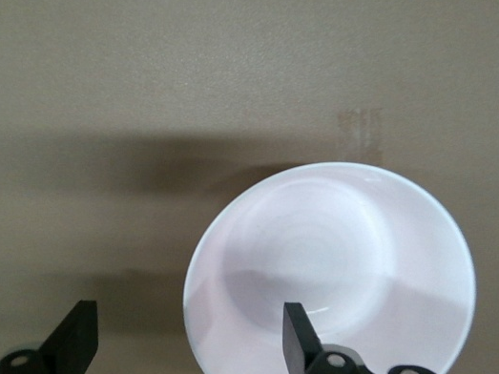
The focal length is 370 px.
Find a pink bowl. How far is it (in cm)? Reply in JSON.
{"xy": [336, 255], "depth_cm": 19.1}
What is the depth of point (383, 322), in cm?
18.5
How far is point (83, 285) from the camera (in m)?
0.20
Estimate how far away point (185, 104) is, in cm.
18.2
